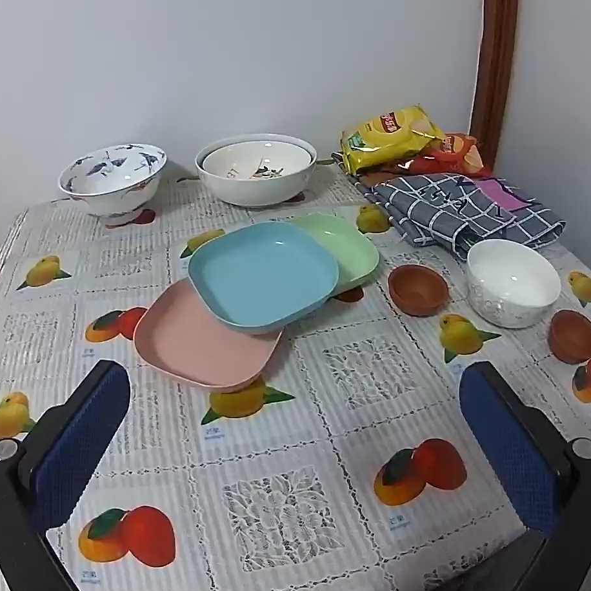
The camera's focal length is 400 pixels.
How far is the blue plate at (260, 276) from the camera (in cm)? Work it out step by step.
Real size ≈ 13.9 cm
Edges: (204, 302), (323, 248)
Apparent size = sqrt((323 - 204)^2 + (302 - 248)^2) = 131 px
Depth = focal length * real size / apparent size = 400 * 13.9 / 131 = 42.4 cm
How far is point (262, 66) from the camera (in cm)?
64.4
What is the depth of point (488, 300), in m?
0.385
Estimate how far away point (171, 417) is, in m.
0.326
